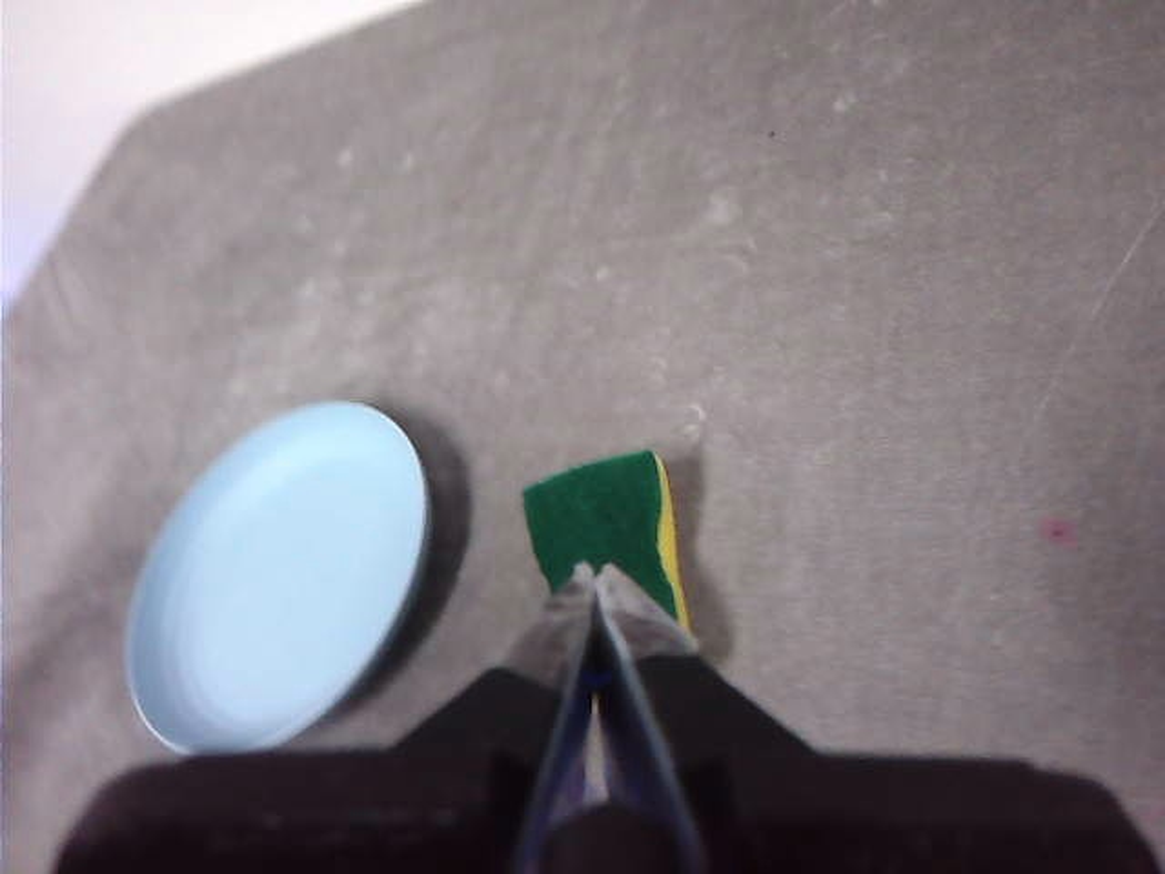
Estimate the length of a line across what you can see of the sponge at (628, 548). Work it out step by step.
Actual size ≈ 6.6 cm
Endpoints: (537, 565), (678, 539)
Apparent size = √((678 - 537)² + (565 - 539)²) = 143 px
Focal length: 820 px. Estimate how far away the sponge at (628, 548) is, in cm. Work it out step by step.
Distance from the camera = focal length × actual size / apparent size = 820 × 6.6 / 143 = 37.8 cm
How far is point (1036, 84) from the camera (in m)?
0.403
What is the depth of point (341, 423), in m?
0.488
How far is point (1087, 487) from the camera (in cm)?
30.7
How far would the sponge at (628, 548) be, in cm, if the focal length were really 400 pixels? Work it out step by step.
Distance from the camera = focal length × actual size / apparent size = 400 × 6.6 / 143 = 18.5 cm
